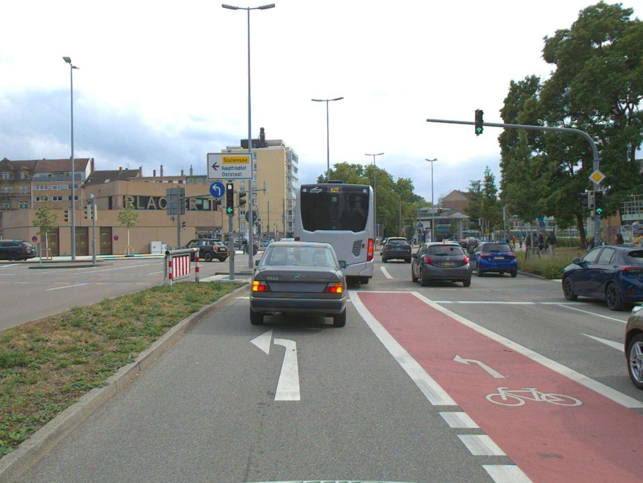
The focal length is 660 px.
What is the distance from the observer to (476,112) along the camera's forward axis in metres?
23.6

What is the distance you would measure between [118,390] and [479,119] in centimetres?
1963

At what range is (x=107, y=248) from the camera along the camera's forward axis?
68733mm

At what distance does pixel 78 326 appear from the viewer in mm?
9976

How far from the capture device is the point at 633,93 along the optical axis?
50694 mm

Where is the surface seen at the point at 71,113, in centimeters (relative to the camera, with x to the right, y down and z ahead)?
(-1622, -790, 4234)

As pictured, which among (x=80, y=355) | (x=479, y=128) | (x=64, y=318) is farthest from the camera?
(x=479, y=128)

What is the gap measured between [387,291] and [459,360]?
11.2 m

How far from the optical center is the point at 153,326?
10.3m

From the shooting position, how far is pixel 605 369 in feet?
26.8

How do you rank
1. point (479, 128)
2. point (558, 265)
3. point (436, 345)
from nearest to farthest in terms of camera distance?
point (436, 345)
point (479, 128)
point (558, 265)

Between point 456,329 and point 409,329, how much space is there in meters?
0.81

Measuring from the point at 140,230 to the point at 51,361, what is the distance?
2593 inches

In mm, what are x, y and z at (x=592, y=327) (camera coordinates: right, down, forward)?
(4854, 1463, 11939)

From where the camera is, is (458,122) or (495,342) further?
(458,122)

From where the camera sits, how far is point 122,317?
1114cm

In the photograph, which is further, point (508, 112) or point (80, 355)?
point (508, 112)

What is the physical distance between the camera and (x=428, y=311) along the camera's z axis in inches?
566

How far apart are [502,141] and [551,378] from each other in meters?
60.3

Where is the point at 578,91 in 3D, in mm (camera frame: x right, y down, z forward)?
(20440, -11353, 52814)

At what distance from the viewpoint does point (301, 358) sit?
8413 millimetres

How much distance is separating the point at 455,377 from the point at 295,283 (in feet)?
12.1

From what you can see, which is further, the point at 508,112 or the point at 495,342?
the point at 508,112
